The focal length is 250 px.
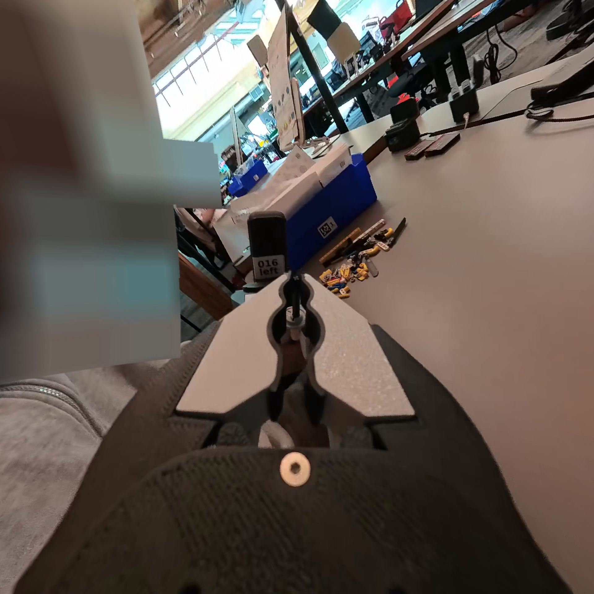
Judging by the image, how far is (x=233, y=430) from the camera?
0.060 meters

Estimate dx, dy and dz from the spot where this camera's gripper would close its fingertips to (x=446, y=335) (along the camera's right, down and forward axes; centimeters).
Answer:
(15.4, 5.4, 10.4)

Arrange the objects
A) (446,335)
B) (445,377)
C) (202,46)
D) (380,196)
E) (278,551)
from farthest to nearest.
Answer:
(202,46) → (380,196) → (446,335) → (445,377) → (278,551)

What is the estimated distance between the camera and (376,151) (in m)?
0.769

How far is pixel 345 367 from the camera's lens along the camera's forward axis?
0.077 meters

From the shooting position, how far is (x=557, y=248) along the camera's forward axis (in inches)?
9.75

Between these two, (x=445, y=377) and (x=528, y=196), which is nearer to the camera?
(x=445, y=377)

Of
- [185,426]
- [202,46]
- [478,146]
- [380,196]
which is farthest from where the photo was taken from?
[202,46]

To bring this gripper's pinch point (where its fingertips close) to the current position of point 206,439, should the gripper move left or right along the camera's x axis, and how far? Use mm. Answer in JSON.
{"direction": "left", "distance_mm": 21}

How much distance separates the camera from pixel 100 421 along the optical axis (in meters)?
0.178

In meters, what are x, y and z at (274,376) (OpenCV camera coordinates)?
(-0.007, 0.024, 0.073)

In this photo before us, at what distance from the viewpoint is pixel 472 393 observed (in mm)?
210

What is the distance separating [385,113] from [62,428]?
397.2cm

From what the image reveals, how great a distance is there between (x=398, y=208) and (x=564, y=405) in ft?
1.278

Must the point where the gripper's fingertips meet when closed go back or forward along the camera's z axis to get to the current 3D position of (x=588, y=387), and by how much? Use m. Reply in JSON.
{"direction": "forward", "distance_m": 0.020}

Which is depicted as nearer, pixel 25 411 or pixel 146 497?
pixel 146 497

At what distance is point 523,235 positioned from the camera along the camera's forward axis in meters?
0.280

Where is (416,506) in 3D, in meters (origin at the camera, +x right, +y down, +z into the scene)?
(0.022, 0.038, 0.045)

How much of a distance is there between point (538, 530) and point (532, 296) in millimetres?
180

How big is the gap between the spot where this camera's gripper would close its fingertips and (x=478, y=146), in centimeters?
51.6

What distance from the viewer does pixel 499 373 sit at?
0.683ft

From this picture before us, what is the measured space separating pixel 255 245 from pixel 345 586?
28.1 cm

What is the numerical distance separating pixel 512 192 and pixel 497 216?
4.8 cm

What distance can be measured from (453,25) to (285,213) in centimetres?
193.9

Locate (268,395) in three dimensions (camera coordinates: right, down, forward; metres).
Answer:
(-0.008, 0.027, 0.069)

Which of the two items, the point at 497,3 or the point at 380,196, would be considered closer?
the point at 380,196

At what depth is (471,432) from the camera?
0.198ft
